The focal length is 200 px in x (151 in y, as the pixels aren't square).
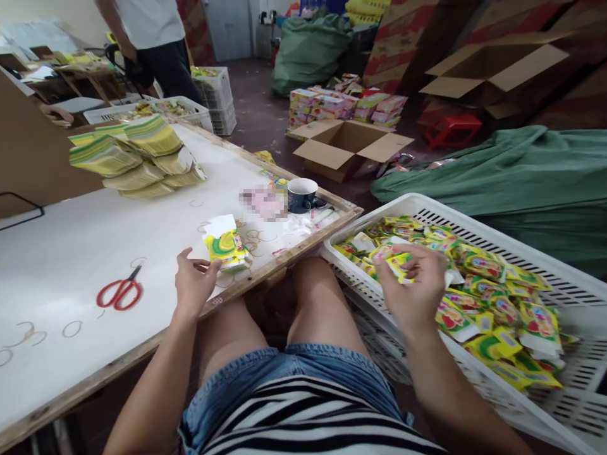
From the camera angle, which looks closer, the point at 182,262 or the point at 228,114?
the point at 182,262

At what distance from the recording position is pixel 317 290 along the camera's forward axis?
0.487 metres

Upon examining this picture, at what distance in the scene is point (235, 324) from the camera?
0.429m

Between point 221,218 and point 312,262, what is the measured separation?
0.971 ft

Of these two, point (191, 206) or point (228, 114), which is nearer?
point (191, 206)

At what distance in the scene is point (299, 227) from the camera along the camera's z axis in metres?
0.508

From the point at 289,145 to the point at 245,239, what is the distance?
68.17 inches

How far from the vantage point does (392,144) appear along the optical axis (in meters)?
1.479

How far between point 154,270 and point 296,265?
366mm

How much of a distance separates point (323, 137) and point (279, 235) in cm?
139.9

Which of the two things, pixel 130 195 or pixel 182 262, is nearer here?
pixel 182 262

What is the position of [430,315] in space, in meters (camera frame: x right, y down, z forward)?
(0.143, 0.135, 0.265)

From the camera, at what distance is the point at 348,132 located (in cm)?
174.1

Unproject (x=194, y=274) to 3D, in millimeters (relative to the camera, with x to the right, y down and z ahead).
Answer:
(-181, 103, 308)

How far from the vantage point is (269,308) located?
0.684m

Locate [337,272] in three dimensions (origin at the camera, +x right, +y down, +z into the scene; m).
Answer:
(0.091, 0.171, 0.600)

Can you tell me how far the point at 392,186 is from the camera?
1.388 meters

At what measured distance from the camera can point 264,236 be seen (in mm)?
492

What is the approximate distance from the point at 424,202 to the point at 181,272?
0.739 metres

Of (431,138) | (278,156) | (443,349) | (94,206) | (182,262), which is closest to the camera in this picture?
(443,349)

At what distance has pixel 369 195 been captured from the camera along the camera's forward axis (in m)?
1.667

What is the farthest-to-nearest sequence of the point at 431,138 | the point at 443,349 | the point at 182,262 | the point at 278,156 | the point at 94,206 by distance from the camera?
1. the point at 431,138
2. the point at 278,156
3. the point at 94,206
4. the point at 182,262
5. the point at 443,349

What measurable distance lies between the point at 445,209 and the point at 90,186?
3.461 feet
